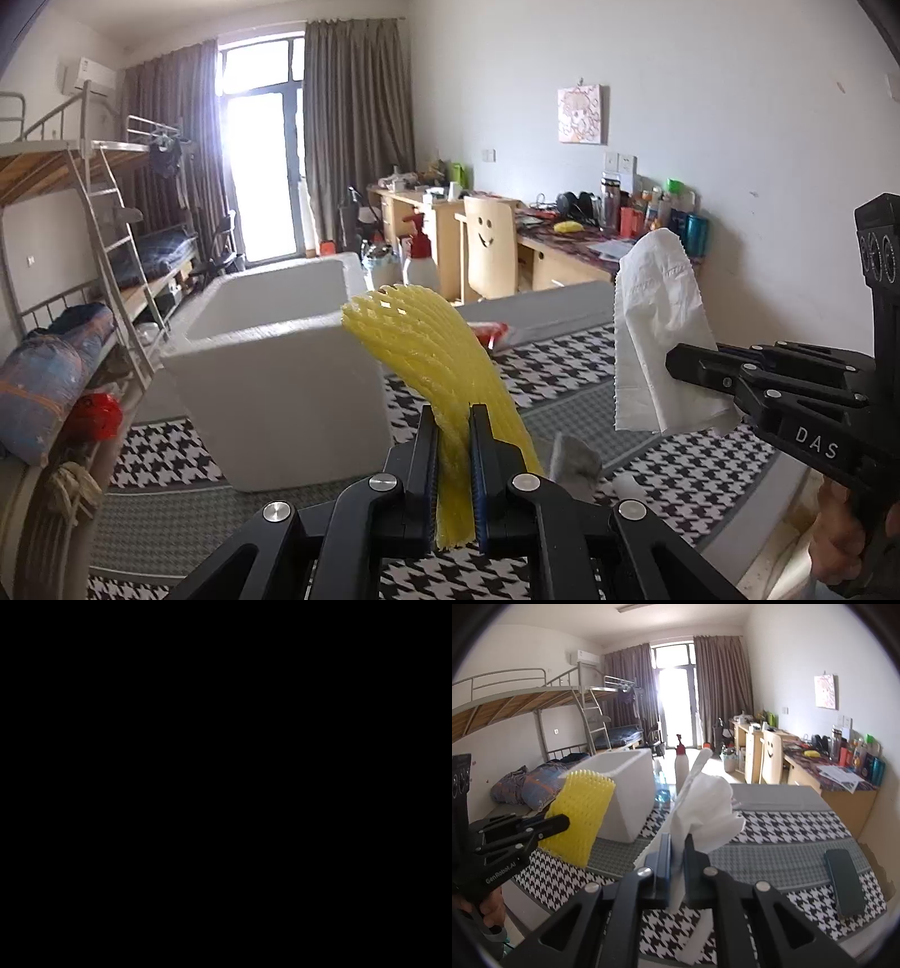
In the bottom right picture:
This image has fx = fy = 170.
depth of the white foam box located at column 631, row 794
34.2cm.

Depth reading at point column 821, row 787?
50.8cm.

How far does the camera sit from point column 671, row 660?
302.4cm.

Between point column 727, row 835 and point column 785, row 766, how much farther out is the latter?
81.7cm.

